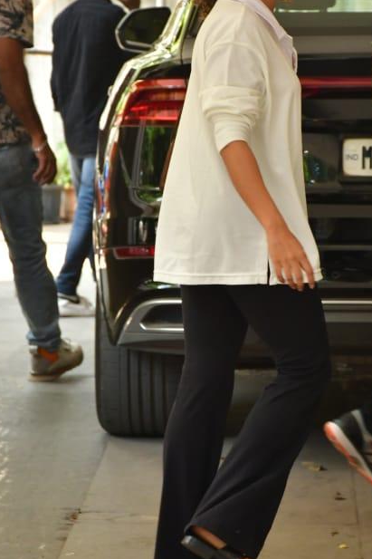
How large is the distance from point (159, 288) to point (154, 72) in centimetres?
72

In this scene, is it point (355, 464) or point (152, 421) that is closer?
point (355, 464)

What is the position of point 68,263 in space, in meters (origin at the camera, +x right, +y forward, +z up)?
(-0.69, 14.23, 0.10)

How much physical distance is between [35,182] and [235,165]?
5.01 metres

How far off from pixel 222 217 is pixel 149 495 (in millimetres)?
2199

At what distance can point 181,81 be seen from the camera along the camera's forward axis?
306 inches

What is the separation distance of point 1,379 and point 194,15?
3.25m

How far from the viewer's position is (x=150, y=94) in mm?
7850

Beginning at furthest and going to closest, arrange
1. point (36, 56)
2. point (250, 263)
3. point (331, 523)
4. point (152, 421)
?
point (36, 56) > point (152, 421) > point (331, 523) > point (250, 263)

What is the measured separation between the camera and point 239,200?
577 centimetres

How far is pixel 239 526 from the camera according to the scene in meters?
5.96

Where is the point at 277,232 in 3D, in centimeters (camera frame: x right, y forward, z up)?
(21, 560, 11)

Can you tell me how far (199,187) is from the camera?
19.2 feet

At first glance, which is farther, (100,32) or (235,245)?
(100,32)

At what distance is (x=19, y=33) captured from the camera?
33.5 ft

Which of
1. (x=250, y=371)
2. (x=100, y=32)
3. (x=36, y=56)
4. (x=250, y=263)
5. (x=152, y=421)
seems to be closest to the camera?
(x=250, y=263)

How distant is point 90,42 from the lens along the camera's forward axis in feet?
45.1

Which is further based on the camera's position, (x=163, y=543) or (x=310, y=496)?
(x=310, y=496)

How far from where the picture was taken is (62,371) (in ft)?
36.4

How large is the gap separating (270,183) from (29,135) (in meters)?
4.76

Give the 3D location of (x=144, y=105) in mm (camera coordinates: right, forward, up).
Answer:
(-136, 7892, 567)

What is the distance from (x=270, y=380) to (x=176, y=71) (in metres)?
3.29

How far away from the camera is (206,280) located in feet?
19.1
